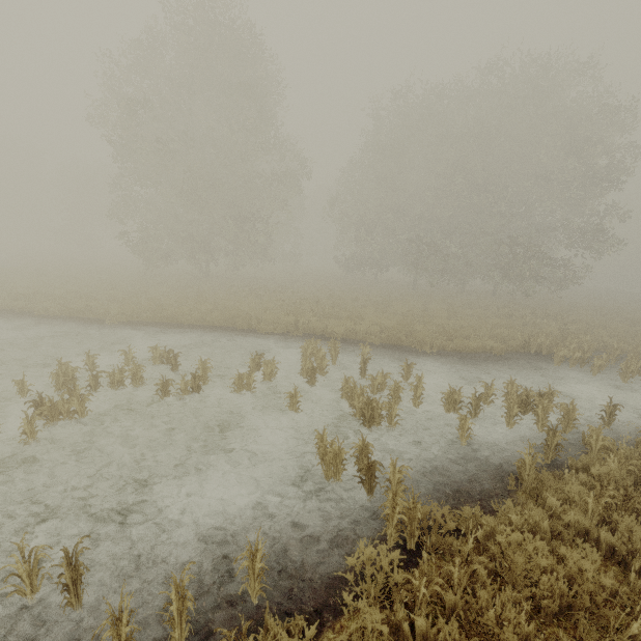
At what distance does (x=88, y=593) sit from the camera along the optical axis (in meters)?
3.62

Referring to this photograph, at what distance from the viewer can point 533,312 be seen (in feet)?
66.2

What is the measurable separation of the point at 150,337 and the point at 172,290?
9533mm

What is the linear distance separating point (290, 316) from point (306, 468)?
30.1ft

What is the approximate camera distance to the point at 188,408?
26.3ft

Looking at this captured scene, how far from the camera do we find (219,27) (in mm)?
18610

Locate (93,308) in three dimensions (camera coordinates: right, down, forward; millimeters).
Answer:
(-10340, -534, 15038)

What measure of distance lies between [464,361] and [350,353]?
4.23 meters

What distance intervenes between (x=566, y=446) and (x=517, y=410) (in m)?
1.13

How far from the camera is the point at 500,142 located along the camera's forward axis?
2315 cm

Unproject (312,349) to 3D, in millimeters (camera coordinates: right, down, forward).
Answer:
(-256, 926, 10677)

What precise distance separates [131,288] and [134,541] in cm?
1999

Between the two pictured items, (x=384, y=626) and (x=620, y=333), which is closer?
(x=384, y=626)

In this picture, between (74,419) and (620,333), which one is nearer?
(74,419)

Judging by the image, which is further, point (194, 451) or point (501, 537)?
point (194, 451)

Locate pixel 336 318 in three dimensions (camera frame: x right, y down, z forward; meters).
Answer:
(0.79, -0.07, 16.59)

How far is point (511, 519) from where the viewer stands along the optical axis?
4557 millimetres

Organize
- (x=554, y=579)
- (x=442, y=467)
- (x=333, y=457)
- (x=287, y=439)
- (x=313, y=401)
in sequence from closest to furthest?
1. (x=554, y=579)
2. (x=333, y=457)
3. (x=442, y=467)
4. (x=287, y=439)
5. (x=313, y=401)

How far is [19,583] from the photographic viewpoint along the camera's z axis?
3.70 meters

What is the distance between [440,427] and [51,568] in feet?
23.3

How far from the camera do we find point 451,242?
26.4 metres

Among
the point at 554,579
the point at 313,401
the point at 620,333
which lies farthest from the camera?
the point at 620,333

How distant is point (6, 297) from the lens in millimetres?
15988
